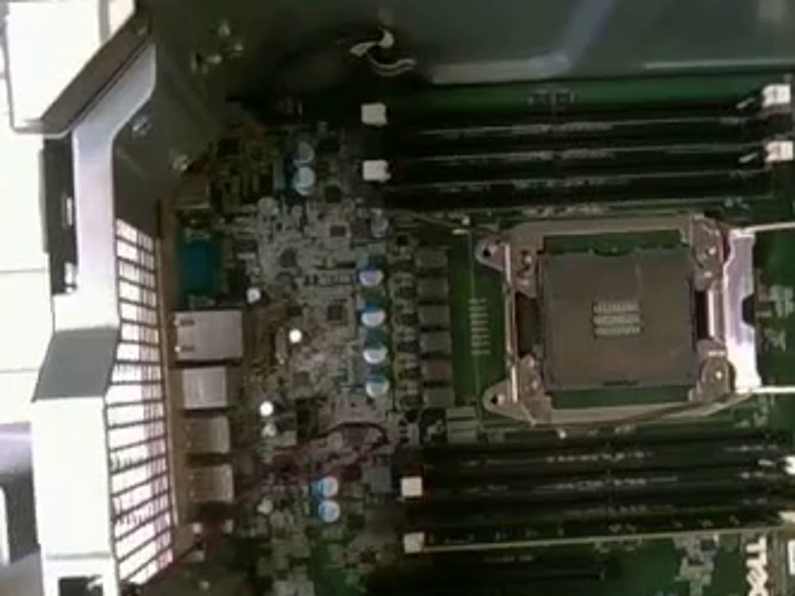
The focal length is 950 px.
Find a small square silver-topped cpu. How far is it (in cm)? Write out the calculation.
Pixel: (618, 312)
Edge pixels: (542, 321), (693, 317)
Apparent size = sqrt((693 - 542)**2 + (321 - 317)**2) = 151 px
Actual size ~ 5.6 cm
Depth = focal length * actual size / apparent size = 950 * 5.6 / 151 = 35.2 cm
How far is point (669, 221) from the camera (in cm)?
35.4
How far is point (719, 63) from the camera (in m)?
0.35
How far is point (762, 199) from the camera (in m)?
0.36
